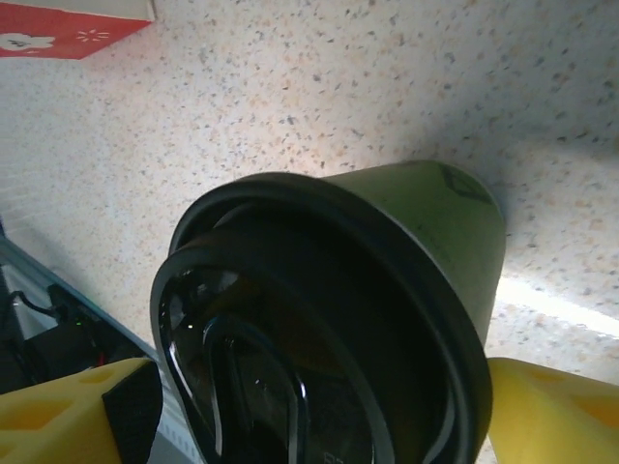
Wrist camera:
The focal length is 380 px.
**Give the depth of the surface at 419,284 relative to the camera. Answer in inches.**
About 2.7in.

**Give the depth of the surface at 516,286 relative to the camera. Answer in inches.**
About 6.3in.

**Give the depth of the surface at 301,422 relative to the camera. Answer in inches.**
About 3.0in.

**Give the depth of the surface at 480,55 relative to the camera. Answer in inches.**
About 5.6in.

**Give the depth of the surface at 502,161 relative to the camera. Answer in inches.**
About 5.9in.

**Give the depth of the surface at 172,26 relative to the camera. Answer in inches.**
About 9.0in.

